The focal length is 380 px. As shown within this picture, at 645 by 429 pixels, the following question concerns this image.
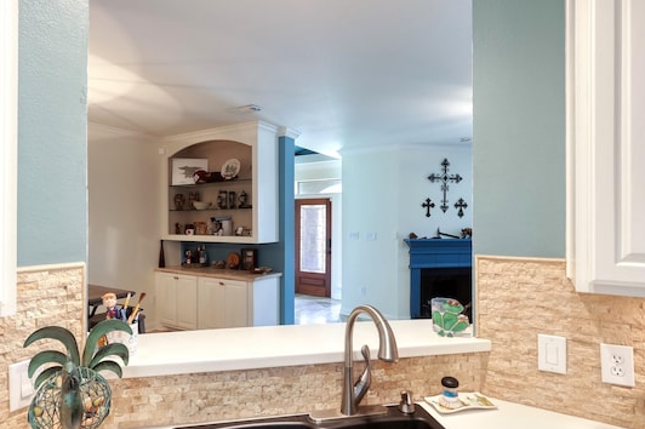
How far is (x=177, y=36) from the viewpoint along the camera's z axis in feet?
6.99

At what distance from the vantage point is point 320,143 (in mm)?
5295

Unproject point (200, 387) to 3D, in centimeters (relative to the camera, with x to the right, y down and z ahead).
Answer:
(-36, 51, 111)

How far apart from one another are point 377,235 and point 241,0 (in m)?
4.19

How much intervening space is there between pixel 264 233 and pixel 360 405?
3209mm

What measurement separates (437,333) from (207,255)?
411cm

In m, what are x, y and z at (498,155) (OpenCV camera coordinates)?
(0.61, -0.20, 1.33)

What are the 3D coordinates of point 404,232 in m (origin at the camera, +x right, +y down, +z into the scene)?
(1.16, 0.25, 5.44)

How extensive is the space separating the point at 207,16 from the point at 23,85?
126cm

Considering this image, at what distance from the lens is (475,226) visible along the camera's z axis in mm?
1367

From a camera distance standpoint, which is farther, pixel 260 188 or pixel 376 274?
pixel 376 274

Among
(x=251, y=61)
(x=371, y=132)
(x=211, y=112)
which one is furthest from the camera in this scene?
(x=371, y=132)

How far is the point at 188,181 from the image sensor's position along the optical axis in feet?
15.7

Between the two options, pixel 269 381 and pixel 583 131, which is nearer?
pixel 583 131

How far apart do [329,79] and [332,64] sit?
27 centimetres

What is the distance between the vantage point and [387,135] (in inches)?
190

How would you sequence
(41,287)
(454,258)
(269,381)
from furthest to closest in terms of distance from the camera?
1. (454,258)
2. (269,381)
3. (41,287)

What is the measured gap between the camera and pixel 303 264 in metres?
7.98

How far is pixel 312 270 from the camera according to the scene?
789cm

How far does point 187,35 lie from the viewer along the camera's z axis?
83.6 inches

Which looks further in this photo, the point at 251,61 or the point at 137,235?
the point at 137,235

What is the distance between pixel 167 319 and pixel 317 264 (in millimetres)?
3666

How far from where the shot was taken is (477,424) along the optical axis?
3.73 feet
